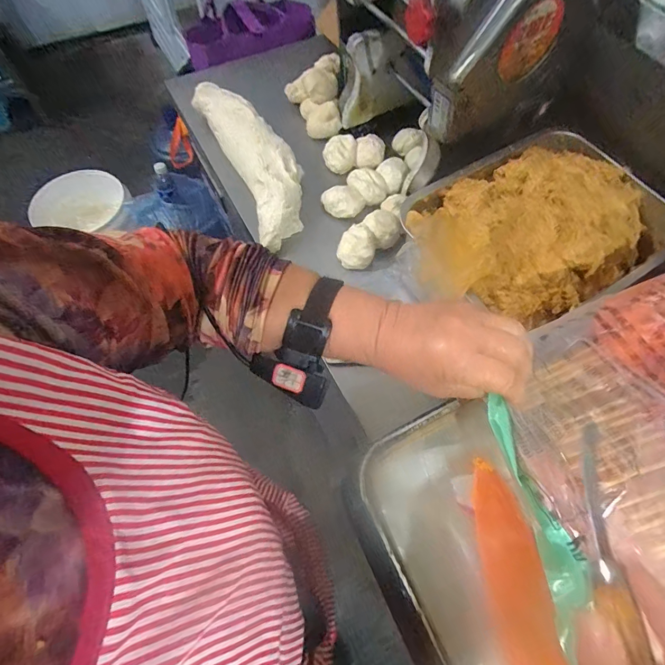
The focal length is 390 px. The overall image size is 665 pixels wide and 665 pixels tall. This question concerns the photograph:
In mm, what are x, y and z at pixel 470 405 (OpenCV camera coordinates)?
(127, 67, 356)

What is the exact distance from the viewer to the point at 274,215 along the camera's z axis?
660mm

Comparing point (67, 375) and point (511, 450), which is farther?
point (511, 450)

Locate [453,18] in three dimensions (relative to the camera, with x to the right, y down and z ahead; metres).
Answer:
(0.139, -0.363, 0.448)

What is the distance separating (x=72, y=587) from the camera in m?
0.162

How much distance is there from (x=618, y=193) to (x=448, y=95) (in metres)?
0.276

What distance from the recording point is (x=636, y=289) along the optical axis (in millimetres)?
359

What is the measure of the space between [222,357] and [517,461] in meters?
1.055

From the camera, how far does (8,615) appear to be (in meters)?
0.141

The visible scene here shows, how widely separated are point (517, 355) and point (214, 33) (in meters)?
1.210

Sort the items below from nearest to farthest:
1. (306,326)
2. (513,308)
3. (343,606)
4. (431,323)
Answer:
(431,323), (306,326), (513,308), (343,606)

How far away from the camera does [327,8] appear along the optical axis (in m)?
0.994

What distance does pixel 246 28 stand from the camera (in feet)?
3.305

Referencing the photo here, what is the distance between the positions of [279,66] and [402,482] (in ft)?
3.598

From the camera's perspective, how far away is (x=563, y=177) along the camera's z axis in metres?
0.528

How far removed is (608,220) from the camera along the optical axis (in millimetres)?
509

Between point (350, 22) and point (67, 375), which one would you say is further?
point (350, 22)

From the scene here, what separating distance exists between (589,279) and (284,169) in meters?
0.510

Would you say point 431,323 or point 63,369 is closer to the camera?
point 63,369

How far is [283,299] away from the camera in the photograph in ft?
1.046

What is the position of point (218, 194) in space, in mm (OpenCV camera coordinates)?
(-272, -329, 927)

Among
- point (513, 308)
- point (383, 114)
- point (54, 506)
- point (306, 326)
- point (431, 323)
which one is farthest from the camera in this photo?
point (383, 114)

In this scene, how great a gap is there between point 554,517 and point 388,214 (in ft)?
1.712
